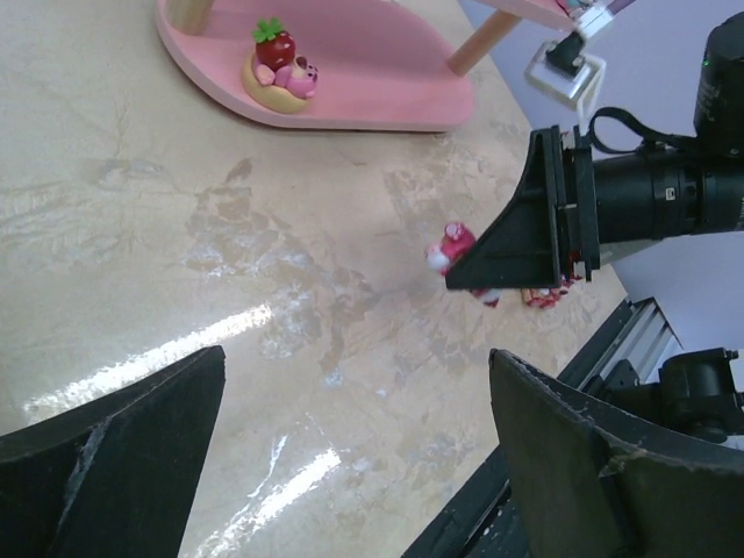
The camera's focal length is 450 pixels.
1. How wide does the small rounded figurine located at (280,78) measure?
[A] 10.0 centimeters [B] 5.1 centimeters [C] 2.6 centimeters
[B] 5.1 centimeters
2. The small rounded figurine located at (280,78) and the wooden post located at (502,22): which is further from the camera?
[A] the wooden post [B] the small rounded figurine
[A] the wooden post
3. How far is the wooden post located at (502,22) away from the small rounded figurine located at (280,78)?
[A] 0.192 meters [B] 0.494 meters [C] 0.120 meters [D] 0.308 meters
[D] 0.308 meters
